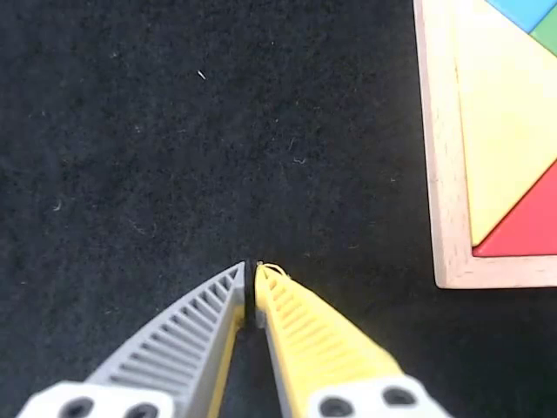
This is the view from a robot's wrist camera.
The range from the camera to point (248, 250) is fourteen centimetres.
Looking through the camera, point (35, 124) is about fifteen centimetres away.
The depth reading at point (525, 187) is fourteen centimetres.
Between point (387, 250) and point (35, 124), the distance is fourteen centimetres.
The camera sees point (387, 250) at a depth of fourteen centimetres.
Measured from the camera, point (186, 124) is fifteen centimetres away.
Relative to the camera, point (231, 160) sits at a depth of fifteen centimetres.
